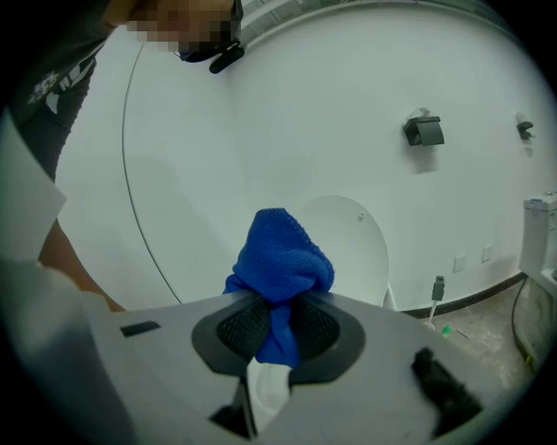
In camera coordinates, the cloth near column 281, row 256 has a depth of 3.7 inches.
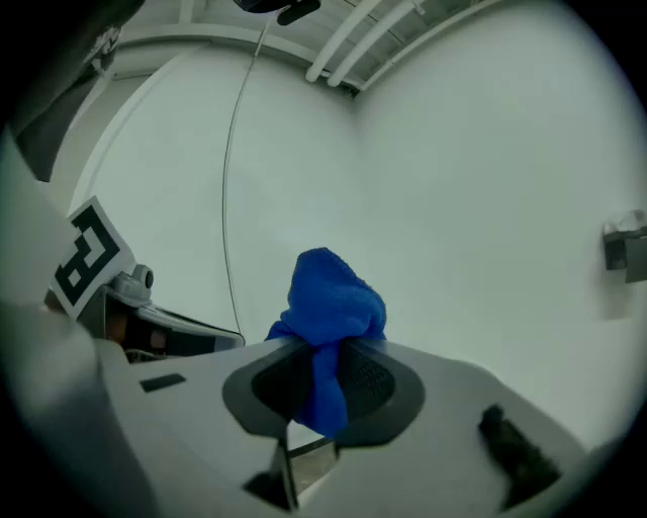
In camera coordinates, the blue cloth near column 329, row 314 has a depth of 3.7 inches.
